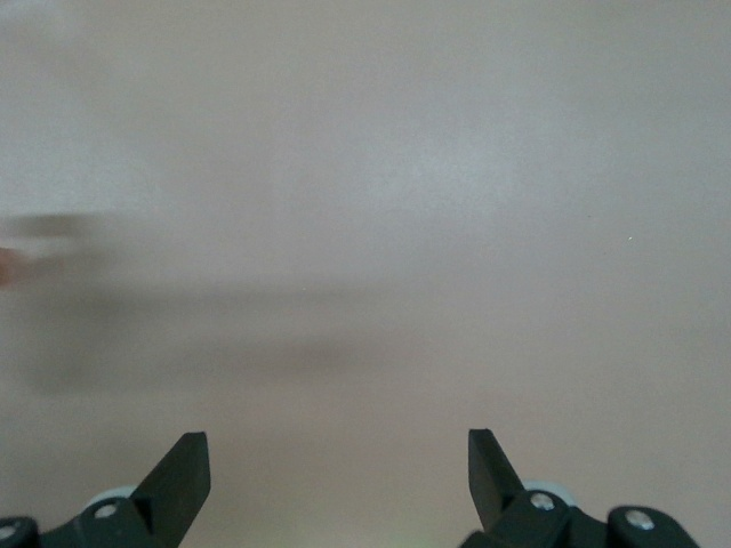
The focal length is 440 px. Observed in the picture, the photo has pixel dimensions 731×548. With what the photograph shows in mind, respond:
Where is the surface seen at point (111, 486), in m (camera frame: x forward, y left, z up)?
(0.685, 0.403, -0.331)

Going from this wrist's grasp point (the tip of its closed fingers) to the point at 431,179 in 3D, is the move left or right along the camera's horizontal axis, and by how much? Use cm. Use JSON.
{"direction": "right", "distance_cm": 9.7}

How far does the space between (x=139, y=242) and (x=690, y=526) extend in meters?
0.92

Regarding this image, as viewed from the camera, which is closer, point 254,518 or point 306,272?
point 306,272

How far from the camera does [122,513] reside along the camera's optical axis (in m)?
0.10

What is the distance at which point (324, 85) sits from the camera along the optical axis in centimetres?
59.7

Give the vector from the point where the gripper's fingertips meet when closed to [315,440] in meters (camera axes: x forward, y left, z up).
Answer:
(0.499, 0.068, -0.188)

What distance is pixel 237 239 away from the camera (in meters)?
0.63

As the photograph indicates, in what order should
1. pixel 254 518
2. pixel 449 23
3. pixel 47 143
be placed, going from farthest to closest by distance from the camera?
pixel 254 518 → pixel 47 143 → pixel 449 23

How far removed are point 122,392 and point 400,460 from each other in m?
0.43

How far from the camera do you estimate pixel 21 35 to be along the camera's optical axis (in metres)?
0.60

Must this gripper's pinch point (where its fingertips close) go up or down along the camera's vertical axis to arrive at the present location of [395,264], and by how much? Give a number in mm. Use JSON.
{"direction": "up", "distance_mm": 76}

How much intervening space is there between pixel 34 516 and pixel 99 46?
28.37 inches

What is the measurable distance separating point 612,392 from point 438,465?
27.7 cm

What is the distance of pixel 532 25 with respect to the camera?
0.58 meters

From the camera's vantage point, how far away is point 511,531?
0.314 feet

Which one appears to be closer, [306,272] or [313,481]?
[306,272]

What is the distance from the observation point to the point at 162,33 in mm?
596

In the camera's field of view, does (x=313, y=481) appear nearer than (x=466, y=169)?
No

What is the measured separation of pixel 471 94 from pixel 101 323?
0.62 metres

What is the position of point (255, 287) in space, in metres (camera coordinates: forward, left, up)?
(0.636, 0.163, -0.016)

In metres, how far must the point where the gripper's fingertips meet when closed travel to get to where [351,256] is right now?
0.47

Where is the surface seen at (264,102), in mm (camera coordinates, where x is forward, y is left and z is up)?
(603, 142, 238)

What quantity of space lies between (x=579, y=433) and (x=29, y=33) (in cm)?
96.0

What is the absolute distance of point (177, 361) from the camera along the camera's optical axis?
0.66m

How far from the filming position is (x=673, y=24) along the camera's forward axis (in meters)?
0.57

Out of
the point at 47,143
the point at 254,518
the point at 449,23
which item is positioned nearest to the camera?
the point at 449,23
